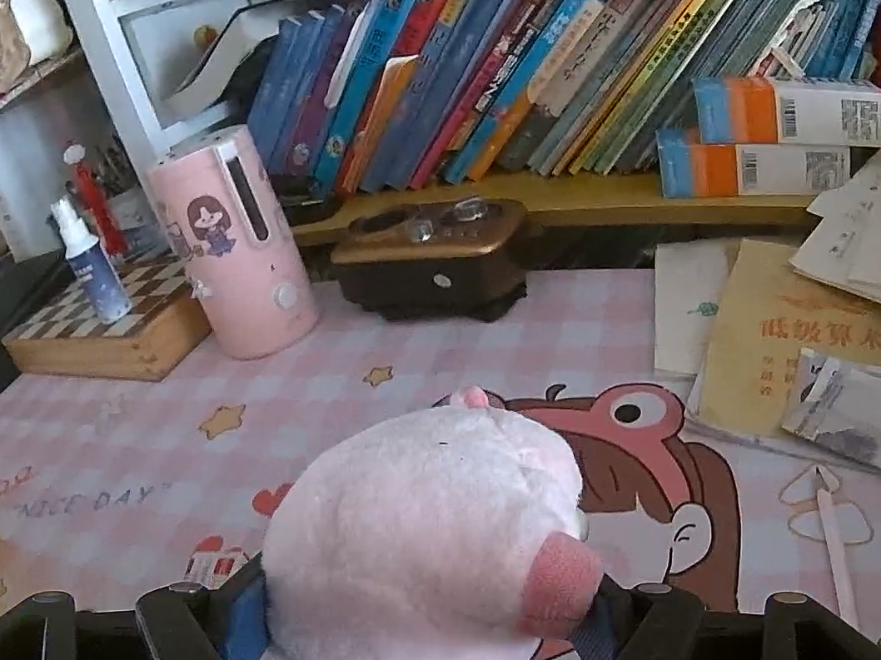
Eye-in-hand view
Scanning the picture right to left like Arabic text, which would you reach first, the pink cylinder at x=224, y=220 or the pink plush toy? The pink plush toy
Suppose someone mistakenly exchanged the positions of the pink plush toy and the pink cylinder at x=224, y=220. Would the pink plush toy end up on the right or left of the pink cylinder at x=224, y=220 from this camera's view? Left
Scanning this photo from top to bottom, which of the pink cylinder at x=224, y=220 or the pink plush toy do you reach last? The pink plush toy
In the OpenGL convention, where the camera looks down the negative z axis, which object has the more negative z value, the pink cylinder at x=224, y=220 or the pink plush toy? The pink cylinder
